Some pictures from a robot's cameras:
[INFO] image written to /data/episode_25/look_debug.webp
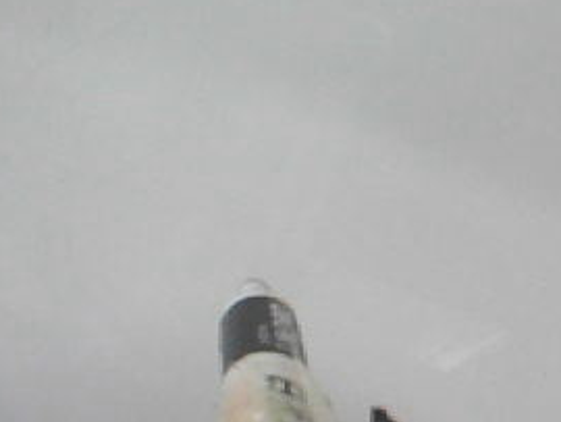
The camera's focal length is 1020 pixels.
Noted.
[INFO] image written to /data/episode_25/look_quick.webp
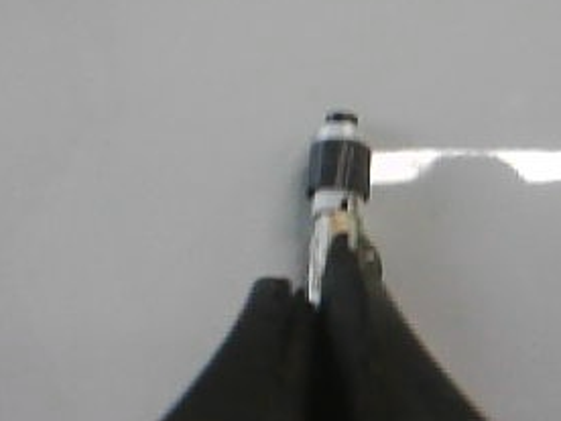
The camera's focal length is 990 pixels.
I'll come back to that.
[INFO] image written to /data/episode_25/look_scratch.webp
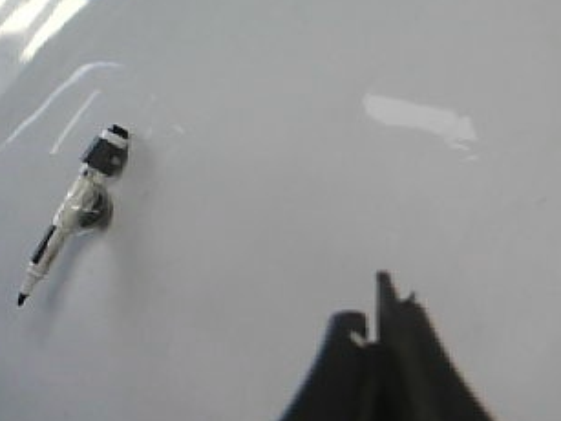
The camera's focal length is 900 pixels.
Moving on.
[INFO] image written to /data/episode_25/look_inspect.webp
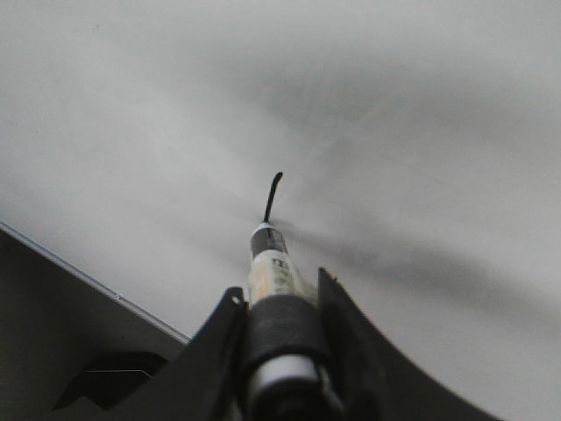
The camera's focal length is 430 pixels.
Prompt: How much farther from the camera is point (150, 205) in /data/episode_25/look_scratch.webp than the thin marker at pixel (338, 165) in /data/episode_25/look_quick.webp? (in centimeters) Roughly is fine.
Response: 28 centimeters.

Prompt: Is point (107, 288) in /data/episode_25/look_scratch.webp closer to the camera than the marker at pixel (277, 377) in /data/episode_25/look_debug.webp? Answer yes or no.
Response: No.

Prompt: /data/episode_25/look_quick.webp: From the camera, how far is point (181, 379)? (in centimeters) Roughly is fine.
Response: About 39 centimeters.

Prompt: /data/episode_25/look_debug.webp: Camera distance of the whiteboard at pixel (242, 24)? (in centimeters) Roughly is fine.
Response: About 34 centimeters.

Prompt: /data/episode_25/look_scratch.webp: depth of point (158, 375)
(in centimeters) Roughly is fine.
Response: About 63 centimeters.

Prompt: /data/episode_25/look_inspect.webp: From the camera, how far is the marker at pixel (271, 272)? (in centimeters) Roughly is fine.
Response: About 12 centimeters.

